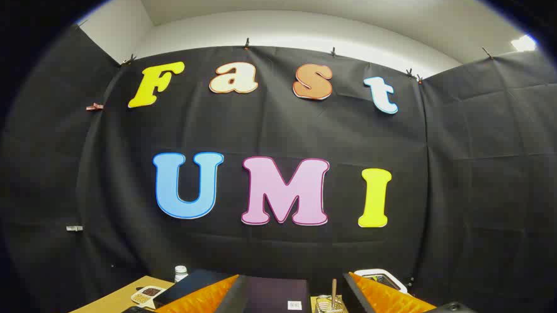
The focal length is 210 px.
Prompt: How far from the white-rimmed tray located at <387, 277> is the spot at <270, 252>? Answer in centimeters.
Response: I get 48.4 cm.

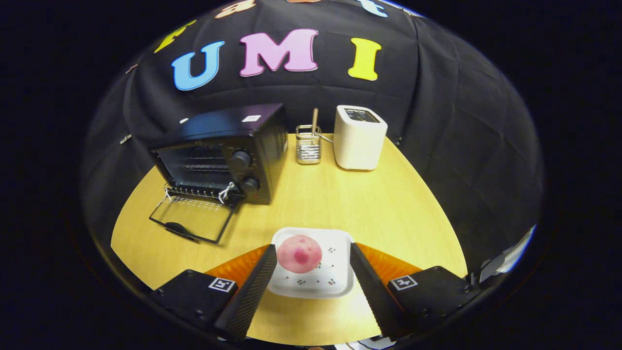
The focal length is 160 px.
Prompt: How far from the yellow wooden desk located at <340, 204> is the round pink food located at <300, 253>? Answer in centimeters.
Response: I get 15.9 cm.

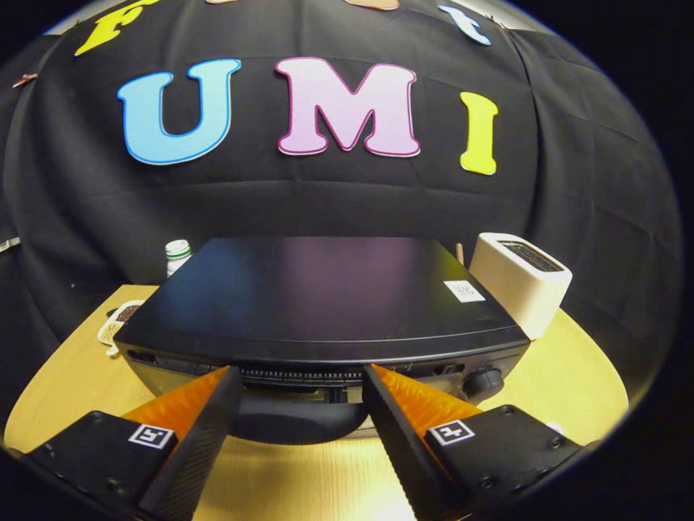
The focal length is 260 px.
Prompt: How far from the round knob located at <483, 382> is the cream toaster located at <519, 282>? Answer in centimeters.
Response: I get 30.1 cm.

